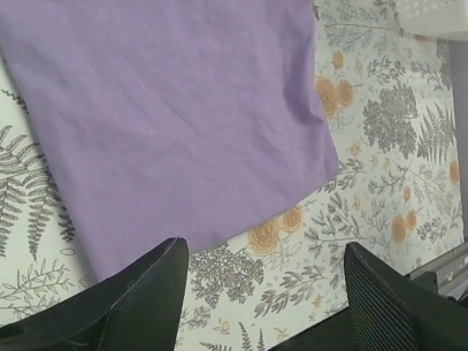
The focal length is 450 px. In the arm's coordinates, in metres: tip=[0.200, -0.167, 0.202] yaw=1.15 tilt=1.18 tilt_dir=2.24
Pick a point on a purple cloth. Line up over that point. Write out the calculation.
Purple cloth: at (161, 63)
Going straight down, the gripper lands at: (36, 240)
Error right in the image ≈ 0.081 m
Error up in the image ≈ 0.132 m
Image right, in the arm's axes = (cos(yaw), sin(yaw)) = (cos(1.15), sin(1.15)) = (0.408, 0.913)
Image up, in the arm's axes = (-sin(yaw), cos(yaw)) = (-0.913, 0.408)
Move = error right × image right + error up × image up = 0.081 × (0.408, 0.913) + 0.132 × (-0.913, 0.408) = (-0.087, 0.128) m
Target = tip + move = (0.200, -0.167) + (-0.087, 0.128) = (0.113, -0.039) m
Length of the move = √((-0.087)² + 0.128²) = 0.155 m
Lined up to begin with (within 0.02 m)? 0.155 ≥ 0.02, so no
